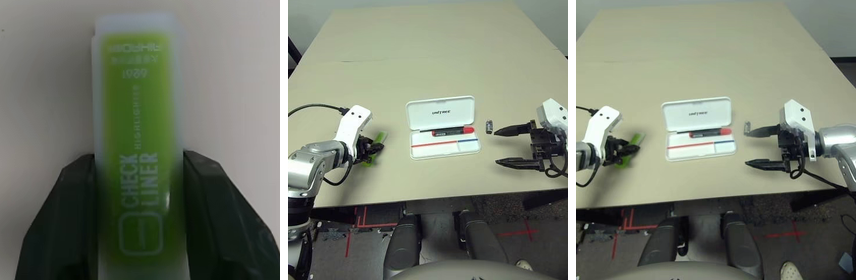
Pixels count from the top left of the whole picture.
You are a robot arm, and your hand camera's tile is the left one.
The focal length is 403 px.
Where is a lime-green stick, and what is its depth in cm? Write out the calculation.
Location: (140, 111)
Opposite edges: (98, 174), (182, 169)
Apparent size = √((182 - 98)² + (174 - 169)²) = 84 px
True size ≈ 2.2 cm
Distance = focal length · true size / apparent size = 403 · 2.2 / 84 = 10.6 cm
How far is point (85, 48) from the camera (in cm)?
12.6
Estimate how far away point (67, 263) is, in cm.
7.5
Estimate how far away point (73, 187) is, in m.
0.095
